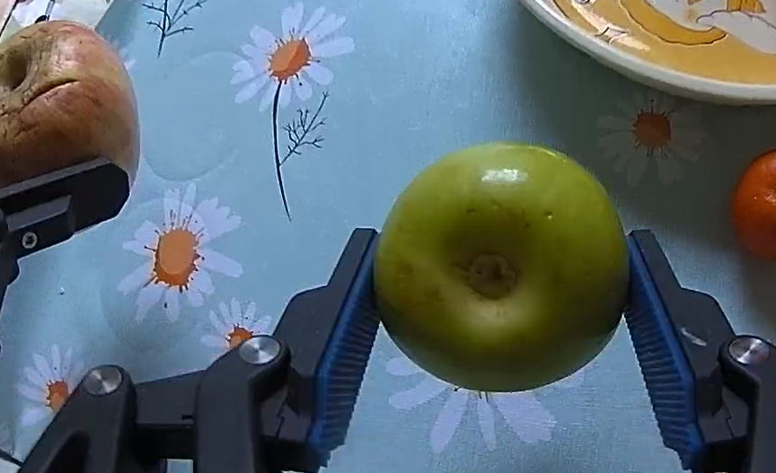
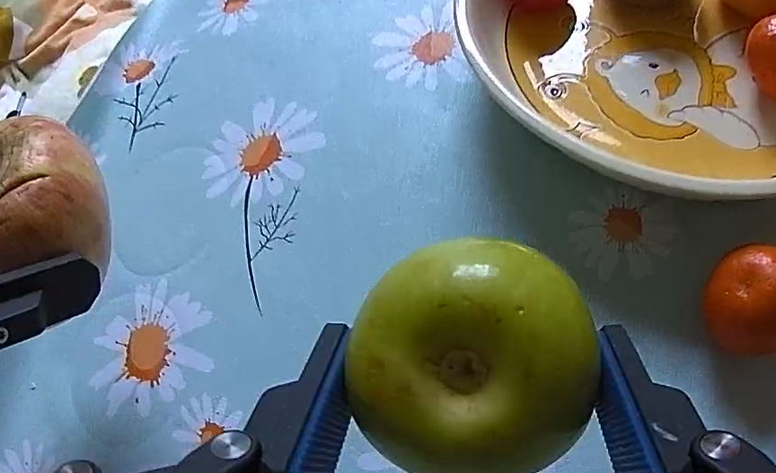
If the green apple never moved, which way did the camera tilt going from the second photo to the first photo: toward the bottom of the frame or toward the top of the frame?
toward the bottom of the frame

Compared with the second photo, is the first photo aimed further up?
no

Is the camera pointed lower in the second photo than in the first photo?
no

